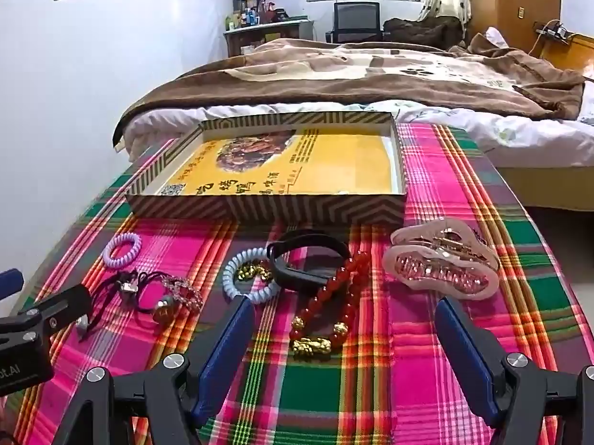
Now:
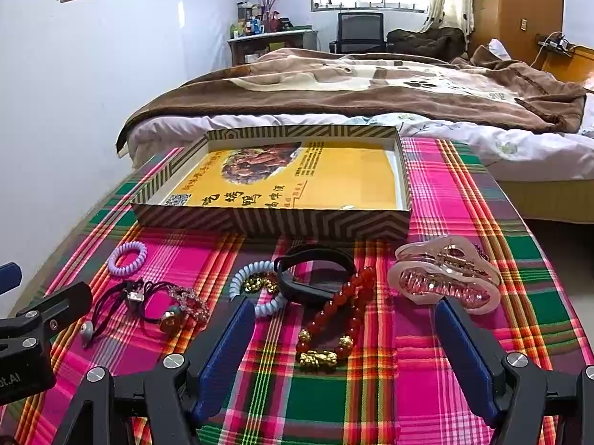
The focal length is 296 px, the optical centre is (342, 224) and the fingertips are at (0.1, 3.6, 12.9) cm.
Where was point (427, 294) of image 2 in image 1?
[423, 280]
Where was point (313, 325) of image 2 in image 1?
[306, 312]
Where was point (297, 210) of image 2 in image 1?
[291, 195]
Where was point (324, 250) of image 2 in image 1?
[318, 236]
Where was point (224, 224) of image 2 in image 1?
[218, 212]
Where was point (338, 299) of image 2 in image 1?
[332, 285]
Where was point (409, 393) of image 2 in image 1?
[406, 381]
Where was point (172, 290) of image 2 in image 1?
[165, 280]
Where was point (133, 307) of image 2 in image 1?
[126, 298]
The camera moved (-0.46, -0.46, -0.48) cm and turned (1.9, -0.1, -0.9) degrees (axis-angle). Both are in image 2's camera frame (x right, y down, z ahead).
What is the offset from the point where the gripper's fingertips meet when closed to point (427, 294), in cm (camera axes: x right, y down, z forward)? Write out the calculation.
Same point in image 1: (423, 280)
Lens distortion: small
With the camera's turn undone = (423, 280) rotated by (-1.9, 0.1, 0.9) degrees = (423, 292)
Disparity in x = 423 - 427 = -4 px, too small to triangulate
Depth ≈ 22.2 cm
Right of the camera ≈ 6.7 cm
Down from the camera ≈ 5.5 cm
From the fingertips = (right, down, depth) - fingertips = (6.7, 5.5, 22.2) - (0.1, 3.6, 12.9) = (6.6, 1.9, 9.3) cm
Is that point where the fingertips would close? no
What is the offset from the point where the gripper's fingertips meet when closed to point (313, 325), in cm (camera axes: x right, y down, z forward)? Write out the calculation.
Same point in image 1: (306, 312)
Lens distortion: small
With the camera's turn undone = (306, 312) rotated by (-1.9, 0.1, 0.9) degrees = (305, 322)
Disparity in x = 305 - 313 = -8 px, too small to triangulate
Depth ≈ 20.0 cm
Right of the camera ≈ -2.1 cm
Down from the camera ≈ 7.1 cm
From the fingertips = (right, down, depth) - fingertips = (-2.1, 7.1, 20.0) - (0.1, 3.6, 12.9) = (-2.2, 3.5, 7.1) cm
Is that point where the fingertips would close? no
